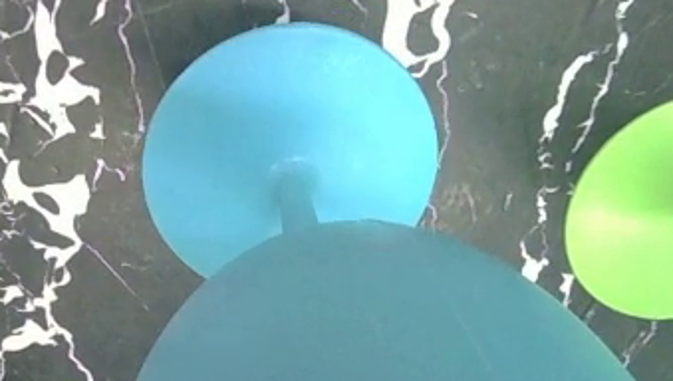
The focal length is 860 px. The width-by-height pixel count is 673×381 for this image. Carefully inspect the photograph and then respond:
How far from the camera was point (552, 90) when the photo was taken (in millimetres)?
278

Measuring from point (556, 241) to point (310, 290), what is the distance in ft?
0.66

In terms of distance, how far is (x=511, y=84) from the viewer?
0.902 ft

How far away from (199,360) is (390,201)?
136 mm

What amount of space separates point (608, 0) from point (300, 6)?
0.284ft

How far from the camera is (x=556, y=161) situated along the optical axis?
0.938 feet

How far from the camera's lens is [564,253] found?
0.30 m

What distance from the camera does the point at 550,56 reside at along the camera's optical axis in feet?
0.90

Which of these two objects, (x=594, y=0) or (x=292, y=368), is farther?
(x=594, y=0)

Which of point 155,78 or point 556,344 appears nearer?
point 556,344

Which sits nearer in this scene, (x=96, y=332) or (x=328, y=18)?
(x=328, y=18)

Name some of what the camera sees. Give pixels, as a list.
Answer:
- blue wine glass (390, 378)

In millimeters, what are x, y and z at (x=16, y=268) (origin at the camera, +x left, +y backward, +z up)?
(105, -270, -25)

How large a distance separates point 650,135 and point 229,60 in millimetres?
135

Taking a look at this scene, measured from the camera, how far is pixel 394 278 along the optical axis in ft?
0.36

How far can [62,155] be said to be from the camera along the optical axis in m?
0.26

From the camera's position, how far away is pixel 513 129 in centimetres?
28.0

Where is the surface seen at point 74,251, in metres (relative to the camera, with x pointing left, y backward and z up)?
(0.085, -0.271, -0.019)
